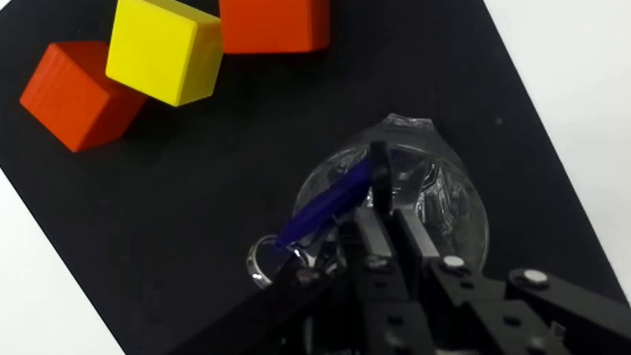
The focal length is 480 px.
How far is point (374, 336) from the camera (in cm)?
9.1
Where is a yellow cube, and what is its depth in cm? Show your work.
Pixel: (163, 61)
Edges: (112, 35), (220, 64)
Size in pixels = √((220 − 112)² + (64 − 35)²) = 112 px
True size ≈ 6.5 cm
Depth = focal length × true size / size in pixels = 480 × 6.5 / 112 = 27.9 cm
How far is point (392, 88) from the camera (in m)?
0.29
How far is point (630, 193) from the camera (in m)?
0.27
